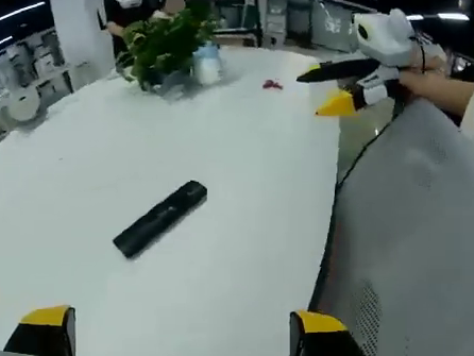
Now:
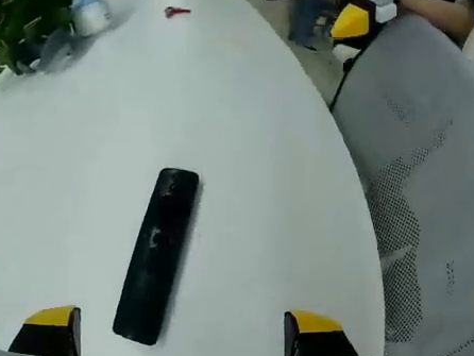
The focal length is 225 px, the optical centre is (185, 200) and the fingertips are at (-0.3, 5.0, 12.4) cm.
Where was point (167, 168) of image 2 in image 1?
[195, 182]
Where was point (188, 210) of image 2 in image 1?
[189, 207]
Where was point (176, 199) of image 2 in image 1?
[190, 197]
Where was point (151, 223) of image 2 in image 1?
[169, 203]
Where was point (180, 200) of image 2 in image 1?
[191, 199]
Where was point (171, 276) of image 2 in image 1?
[157, 233]
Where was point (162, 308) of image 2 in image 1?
[143, 243]
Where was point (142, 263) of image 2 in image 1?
[150, 218]
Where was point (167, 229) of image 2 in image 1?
[179, 209]
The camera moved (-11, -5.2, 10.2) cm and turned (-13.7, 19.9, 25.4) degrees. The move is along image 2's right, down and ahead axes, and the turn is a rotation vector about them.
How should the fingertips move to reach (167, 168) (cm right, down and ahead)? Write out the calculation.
Match in image 1: (195, 182)
Lens distortion: small
Corrected for the turn = (195, 182) rotated by (13.7, -19.9, -25.4) degrees = (93, 140)
Disparity in x = 93 − 167 = -74 px
Pixels from centre = 93 − 185 = -92 px
Depth = (focal length × move right − pixels from centre × move ahead) ÷ disparity = (225 × (-11) − (-92) × 10.2) ÷ (-74) = (-2475 − (-938.4)) ÷ (-74) = -1536.6 ÷ (-74) = 20.8 cm
Right of the camera = (x − centre x) × depth ÷ focal length = (167 − 185) × 20.8 ÷ 225 = -1.7 cm
Down from the camera = (y − centre y) × depth ÷ focal length = (168 − 200) × 20.8 ÷ 225 = -3.0 cm
From the fingertips = (right, down, depth) − fingertips = (-1.7, -3.0, 20.8) − (-0.3, 5.0, 12.4) = (-1.4, -8.0, 8.4) cm
Is that point where the fingertips would close? no
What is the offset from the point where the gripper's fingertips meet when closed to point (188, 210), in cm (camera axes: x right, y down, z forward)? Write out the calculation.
Match in image 1: (189, 207)
Lens distortion: small
Corrected for the turn = (189, 207) rotated by (13.7, -19.9, -25.4) degrees = (100, 168)
Disparity in x = 100 − 188 = -88 px
Pixels from centre = 100 − 185 = -85 px
Depth = (focal length × move right − pixels from centre × move ahead) ÷ disparity = (225 × (-11) − (-85) × 10.2) ÷ (-88) = (-2475 − (-867)) ÷ (-88) = -1608 ÷ (-88) = 18.3 cm
Right of the camera = (x − centre x) × depth ÷ focal length = (188 − 185) × 18.3 ÷ 225 = 0.2 cm
Down from the camera = (y − centre y) × depth ÷ focal length = (210 − 200) × 18.3 ÷ 225 = 0.8 cm
From the fingertips = (right, down, depth) − fingertips = (0.2, 0.8, 18.3) − (-0.3, 5.0, 12.4) = (0.5, -4.2, 5.9) cm
Is that point where the fingertips would close? no
